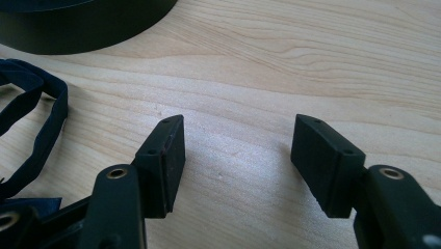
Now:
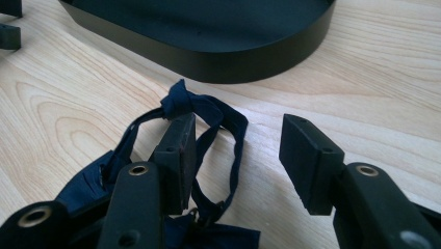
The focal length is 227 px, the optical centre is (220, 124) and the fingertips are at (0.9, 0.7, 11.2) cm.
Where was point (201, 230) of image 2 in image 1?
out of view
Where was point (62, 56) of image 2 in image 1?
out of view
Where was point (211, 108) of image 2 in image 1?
[28, 75]
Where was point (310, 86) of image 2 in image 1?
[153, 50]
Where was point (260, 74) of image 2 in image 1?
[104, 42]
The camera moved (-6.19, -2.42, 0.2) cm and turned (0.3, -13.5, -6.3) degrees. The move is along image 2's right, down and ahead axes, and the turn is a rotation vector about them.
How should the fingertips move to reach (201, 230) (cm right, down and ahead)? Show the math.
Match in image 1: out of view, so can't triangulate
Depth ≈ 10.1 cm
Right of the camera = (x - centre x) * depth / focal length = (201 - 220) * 10.1 / 227 = -0.8 cm
Down from the camera = (y - centre y) * depth / focal length = (230 - 124) * 10.1 / 227 = 4.7 cm
Offset = (right, down, depth) - fingertips = (-0.8, 4.7, 10.1) - (0.9, 0.7, 11.2) = (-1.7, 4.0, -1.1) cm
Between the fingers? no
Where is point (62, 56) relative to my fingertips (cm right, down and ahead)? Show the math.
Match in image 1: out of view, so can't triangulate
Depth ≈ 21.3 cm
Right of the camera = (x - centre x) * depth / focal length = (62 - 220) * 21.3 / 227 = -14.8 cm
Down from the camera = (y - centre y) * depth / focal length = (56 - 124) * 21.3 / 227 = -6.4 cm
Offset = (right, down, depth) - fingertips = (-14.8, -6.4, 21.3) - (0.9, 0.7, 11.2) = (-15.7, -7.1, 10.1) cm
Between the fingers? no
